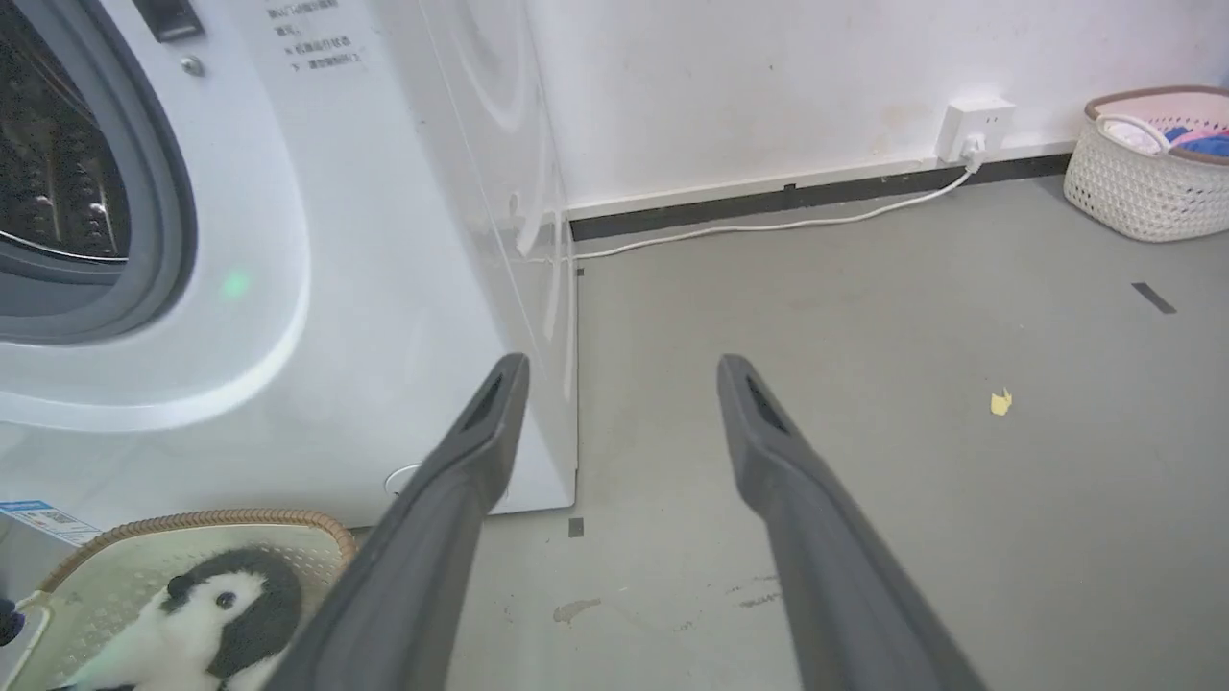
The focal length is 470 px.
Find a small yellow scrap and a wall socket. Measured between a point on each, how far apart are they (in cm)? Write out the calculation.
Small yellow scrap: pixel (1000, 401), depth ≈ 54.1 cm
Wall socket: pixel (979, 116), depth ≈ 72.3 cm
Offset in the image plane ≈ 44.6 cm
Depth offset = 72.3 - 54.1 = 18.2 cm
Straight-line distance = √(offset in the image plane² + depth offset²) = √(44.6² + 18.2²) = 48.2 cm
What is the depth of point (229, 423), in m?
0.357
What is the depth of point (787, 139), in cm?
76.4
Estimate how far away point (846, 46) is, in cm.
67.2
